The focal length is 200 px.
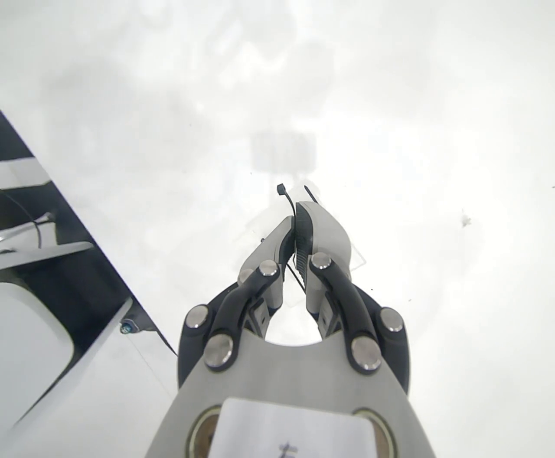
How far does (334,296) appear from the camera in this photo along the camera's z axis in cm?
7.4

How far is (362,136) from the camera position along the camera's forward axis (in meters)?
0.190

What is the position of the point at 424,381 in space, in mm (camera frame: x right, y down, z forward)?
(165, 212, 245)

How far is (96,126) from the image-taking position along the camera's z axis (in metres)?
0.212

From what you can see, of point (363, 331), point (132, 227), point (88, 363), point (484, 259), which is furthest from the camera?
point (88, 363)

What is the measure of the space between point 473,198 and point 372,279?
12.9cm

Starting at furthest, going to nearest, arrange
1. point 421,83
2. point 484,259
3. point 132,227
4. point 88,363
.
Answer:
point 88,363, point 132,227, point 484,259, point 421,83

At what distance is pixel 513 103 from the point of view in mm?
168

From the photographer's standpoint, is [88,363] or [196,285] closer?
[196,285]

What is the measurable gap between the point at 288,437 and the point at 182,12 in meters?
0.293

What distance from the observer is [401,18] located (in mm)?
164

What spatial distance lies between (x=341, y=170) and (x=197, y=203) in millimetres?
168

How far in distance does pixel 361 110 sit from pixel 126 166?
10.34 inches

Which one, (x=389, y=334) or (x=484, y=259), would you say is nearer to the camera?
(x=389, y=334)

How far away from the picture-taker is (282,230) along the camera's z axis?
113 mm

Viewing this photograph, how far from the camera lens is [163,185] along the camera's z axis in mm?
224

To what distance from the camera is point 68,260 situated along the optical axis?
472 mm

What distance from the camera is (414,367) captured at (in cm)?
24.2

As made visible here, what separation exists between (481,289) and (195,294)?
0.338m

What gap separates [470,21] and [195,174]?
0.289 metres

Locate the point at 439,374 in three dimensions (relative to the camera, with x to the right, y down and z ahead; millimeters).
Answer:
(180, 199, 240)

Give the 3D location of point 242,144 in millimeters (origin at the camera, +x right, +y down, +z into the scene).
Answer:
(-55, -74, 205)

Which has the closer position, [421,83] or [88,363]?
[421,83]
